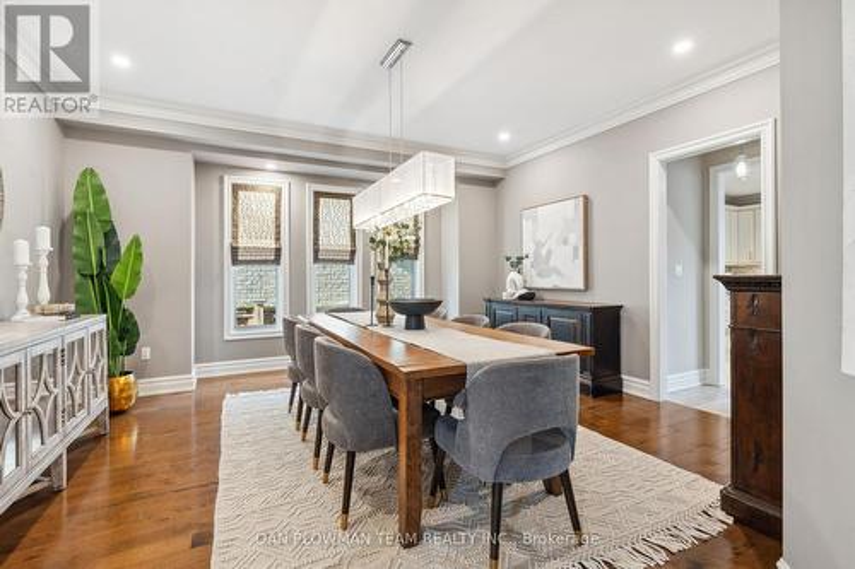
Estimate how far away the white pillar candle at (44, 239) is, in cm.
281.6
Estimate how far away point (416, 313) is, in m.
2.742
